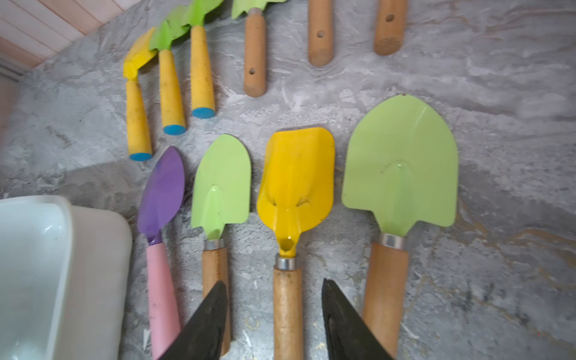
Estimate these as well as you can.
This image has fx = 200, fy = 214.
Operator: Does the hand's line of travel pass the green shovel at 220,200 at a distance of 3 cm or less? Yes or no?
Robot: no
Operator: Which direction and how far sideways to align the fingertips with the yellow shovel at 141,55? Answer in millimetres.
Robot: From here, 189 mm left.
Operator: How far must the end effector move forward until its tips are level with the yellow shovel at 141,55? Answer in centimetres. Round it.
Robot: Estimated 25 cm.
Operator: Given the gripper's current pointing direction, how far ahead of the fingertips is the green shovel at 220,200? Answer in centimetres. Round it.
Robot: Approximately 10 cm.
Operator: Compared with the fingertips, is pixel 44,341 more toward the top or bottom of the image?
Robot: Pixel 44,341 is closer to the bottom edge than the fingertips.
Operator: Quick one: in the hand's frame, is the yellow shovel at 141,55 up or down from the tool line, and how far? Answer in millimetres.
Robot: Shift 105 mm up.
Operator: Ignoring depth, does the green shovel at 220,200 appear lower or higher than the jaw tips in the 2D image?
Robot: The green shovel at 220,200 is higher in the 2D image.
